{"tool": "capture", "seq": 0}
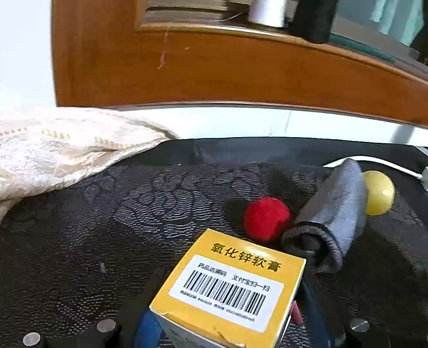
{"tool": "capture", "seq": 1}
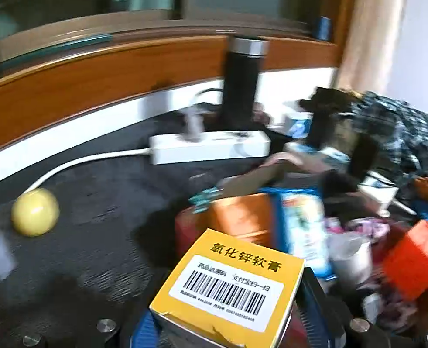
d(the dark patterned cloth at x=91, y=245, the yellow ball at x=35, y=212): 7.8 centimeters
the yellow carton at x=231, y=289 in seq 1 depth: 8.3 centimeters
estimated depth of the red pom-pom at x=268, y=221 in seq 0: 22.1 centimeters
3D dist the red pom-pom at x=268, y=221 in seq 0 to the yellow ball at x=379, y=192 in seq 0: 15.0 centimeters
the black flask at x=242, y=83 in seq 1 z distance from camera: 42.9 centimeters
